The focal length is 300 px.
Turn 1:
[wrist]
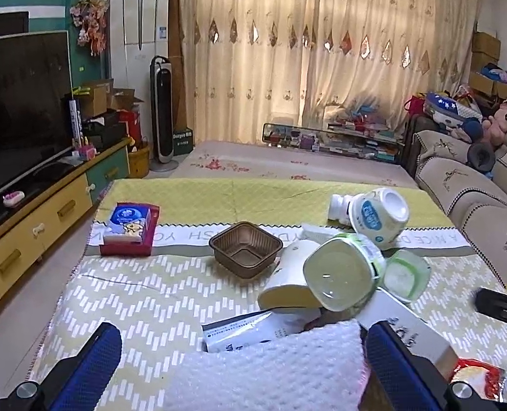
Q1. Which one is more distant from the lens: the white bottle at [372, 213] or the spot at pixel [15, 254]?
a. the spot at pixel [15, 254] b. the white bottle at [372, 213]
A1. a

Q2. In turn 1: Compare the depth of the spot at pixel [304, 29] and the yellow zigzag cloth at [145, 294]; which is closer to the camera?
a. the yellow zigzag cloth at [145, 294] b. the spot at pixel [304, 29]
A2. a

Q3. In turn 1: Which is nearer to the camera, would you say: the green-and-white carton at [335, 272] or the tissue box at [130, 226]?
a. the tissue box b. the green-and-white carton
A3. b

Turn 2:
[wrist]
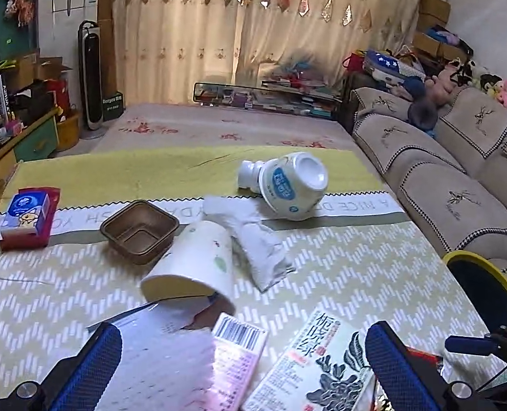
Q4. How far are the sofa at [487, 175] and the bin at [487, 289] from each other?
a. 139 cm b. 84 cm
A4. a

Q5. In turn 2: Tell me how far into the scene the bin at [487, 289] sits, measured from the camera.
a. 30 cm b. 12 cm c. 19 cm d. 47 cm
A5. d

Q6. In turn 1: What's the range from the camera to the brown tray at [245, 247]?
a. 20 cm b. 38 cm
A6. b

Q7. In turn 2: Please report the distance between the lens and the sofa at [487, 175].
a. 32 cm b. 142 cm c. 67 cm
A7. b

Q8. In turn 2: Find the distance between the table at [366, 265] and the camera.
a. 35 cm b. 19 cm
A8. a

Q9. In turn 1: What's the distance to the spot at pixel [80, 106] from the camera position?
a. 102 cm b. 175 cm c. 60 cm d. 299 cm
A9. b

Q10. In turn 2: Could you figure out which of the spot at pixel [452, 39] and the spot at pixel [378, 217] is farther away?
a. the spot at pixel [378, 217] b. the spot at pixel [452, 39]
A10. b

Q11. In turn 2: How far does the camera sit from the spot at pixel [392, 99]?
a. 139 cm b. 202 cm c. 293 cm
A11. b

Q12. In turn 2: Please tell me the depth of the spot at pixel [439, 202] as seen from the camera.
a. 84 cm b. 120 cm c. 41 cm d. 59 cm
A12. b

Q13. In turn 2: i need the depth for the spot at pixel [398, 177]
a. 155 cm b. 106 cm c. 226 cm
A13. a

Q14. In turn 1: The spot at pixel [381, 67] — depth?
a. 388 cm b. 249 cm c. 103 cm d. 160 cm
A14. b

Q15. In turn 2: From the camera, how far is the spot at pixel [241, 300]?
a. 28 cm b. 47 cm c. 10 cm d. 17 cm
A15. a

